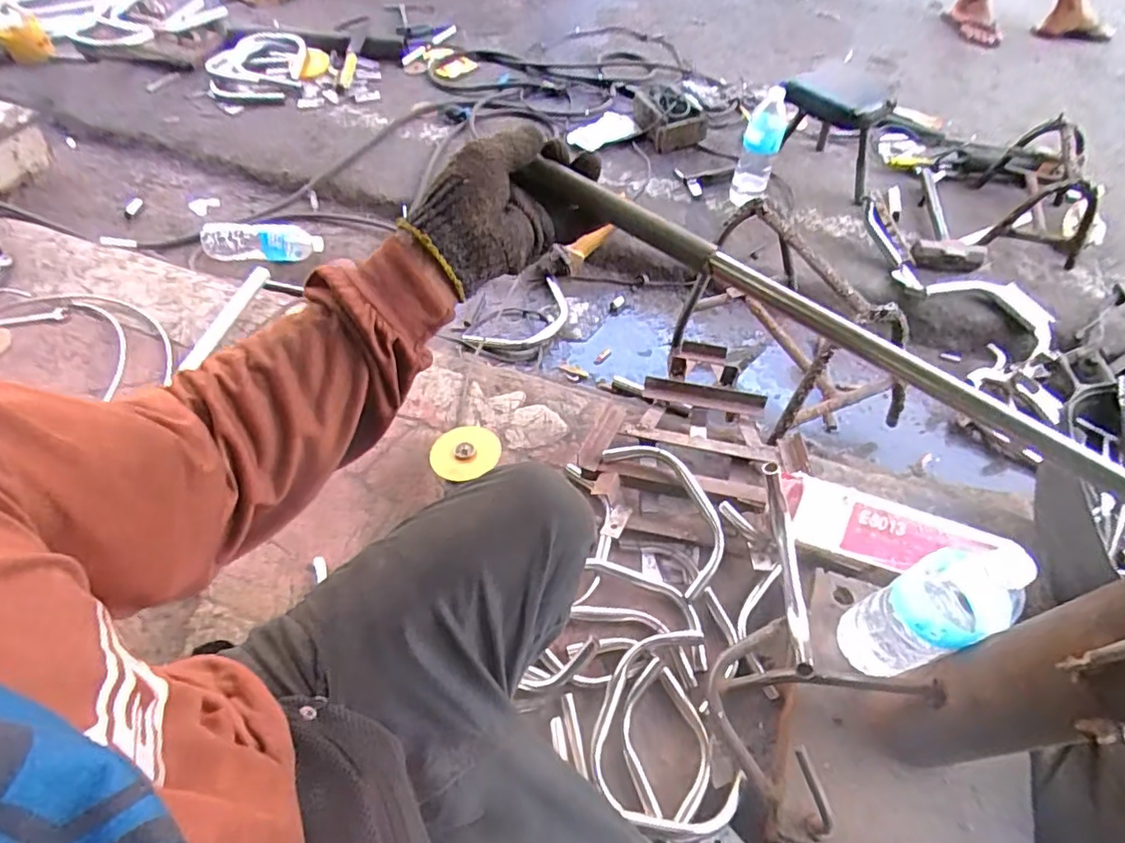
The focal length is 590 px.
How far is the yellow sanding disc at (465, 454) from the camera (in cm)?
84.0
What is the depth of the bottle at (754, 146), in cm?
133.8
